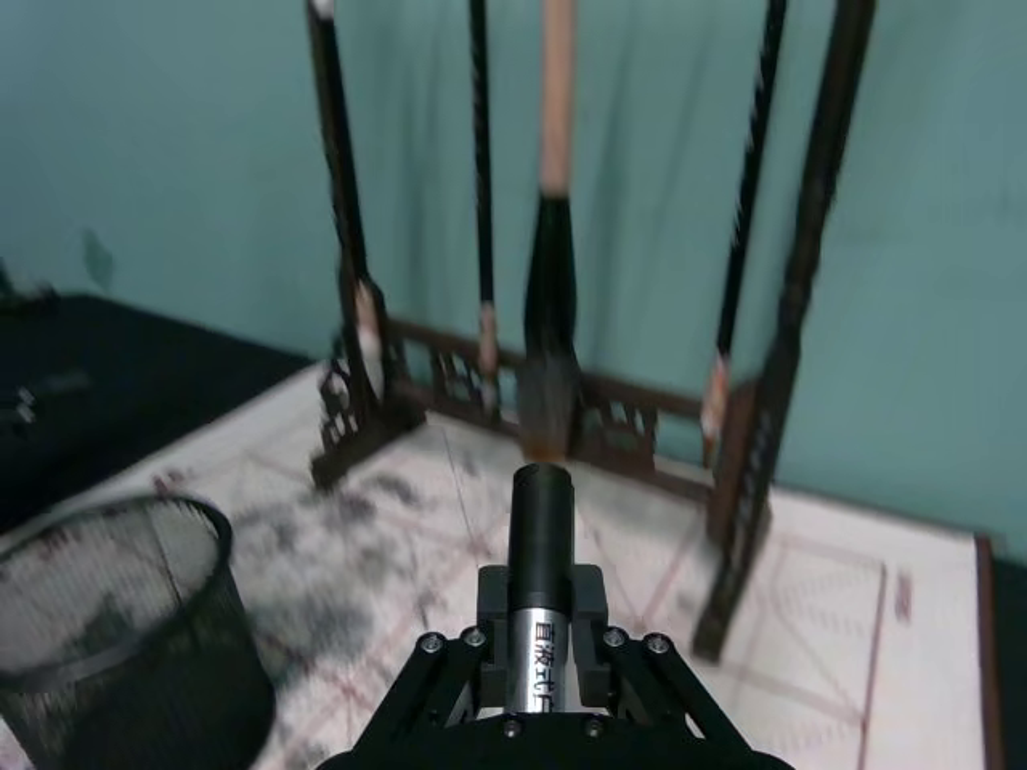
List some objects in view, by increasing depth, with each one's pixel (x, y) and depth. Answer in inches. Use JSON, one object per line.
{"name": "white calligraphy felt mat", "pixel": [852, 642], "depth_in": 10.2}
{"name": "calligraphy brush", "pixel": [548, 395], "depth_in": 12.4}
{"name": "wooden brush stand", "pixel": [615, 429], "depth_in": 12.8}
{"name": "calligraphy brush", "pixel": [363, 302], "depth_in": 14.5}

